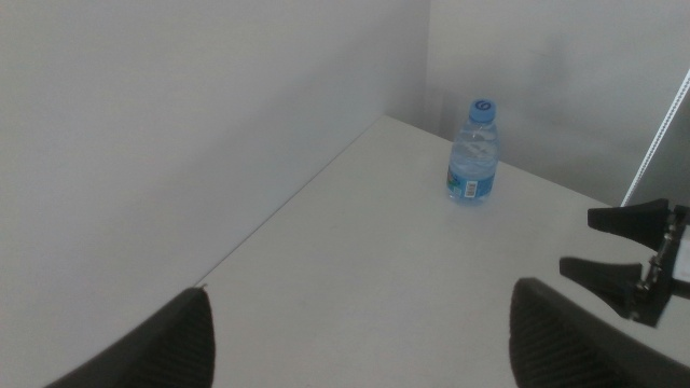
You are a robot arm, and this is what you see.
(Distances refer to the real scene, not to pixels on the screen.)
The point at 456,148 and the point at 11,189 sit about 19 in from each other.
The distance from the camera to the point at 631,250 is 25 in.
The picture puts the point at 293,153 at a depth of 29 in.
Looking at the point at 234,298 and the point at 79,281, the camera sits closer to the point at 79,281.
Seen from the camera, the point at 11,189 lies at a depth of 16 in.
The point at 454,247 appears at a camera distance of 27 in.
Going straight from the point at 234,298 to the point at 293,153 covers 9 in.
The point at 456,148 sits 26 in from the camera.
